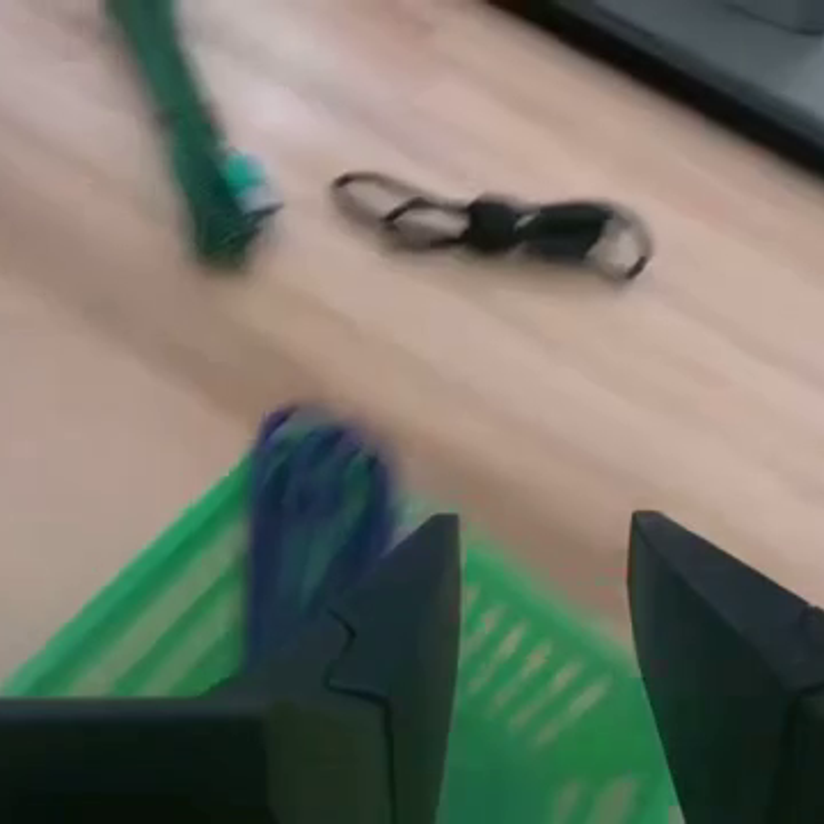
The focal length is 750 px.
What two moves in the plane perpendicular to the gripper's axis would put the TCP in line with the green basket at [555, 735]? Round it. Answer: Right: 1 centimetre, down: 10 centimetres
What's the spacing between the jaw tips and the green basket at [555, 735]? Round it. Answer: Around 12 centimetres
